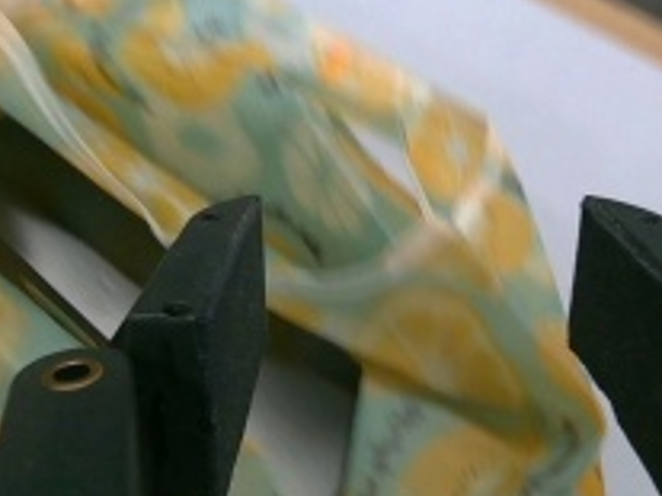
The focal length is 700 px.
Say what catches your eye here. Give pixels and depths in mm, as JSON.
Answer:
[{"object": "cloth", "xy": [167, 91], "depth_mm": 228}]

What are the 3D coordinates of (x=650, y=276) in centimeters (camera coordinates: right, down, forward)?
(3.8, 0.3, 8.1)

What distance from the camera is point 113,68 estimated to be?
23.1 cm

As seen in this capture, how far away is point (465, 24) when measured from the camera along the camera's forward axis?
0.42 metres

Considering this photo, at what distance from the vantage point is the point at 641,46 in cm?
45.3

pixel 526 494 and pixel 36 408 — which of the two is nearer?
pixel 36 408

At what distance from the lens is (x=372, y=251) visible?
20.7 cm

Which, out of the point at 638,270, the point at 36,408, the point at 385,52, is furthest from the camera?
the point at 385,52

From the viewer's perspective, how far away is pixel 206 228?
93 millimetres

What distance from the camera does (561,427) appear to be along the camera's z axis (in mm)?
193

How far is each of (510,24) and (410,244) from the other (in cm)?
28.4

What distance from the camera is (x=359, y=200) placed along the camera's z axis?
0.21 meters

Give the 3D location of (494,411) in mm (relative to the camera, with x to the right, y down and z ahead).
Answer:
(46, 46, 198)

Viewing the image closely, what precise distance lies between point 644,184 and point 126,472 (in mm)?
362

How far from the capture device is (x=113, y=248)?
0.794 ft

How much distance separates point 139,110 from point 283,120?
5.1 cm

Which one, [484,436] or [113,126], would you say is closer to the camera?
[484,436]

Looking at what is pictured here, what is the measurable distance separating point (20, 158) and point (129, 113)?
4.8cm
